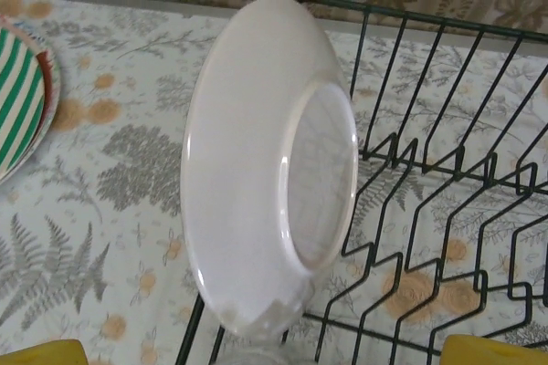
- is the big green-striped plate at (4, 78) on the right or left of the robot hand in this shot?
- Left
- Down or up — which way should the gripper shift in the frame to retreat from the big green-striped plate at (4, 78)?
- Down
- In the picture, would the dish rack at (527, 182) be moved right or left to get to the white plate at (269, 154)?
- Left
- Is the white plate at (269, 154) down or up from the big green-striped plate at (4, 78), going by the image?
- Down
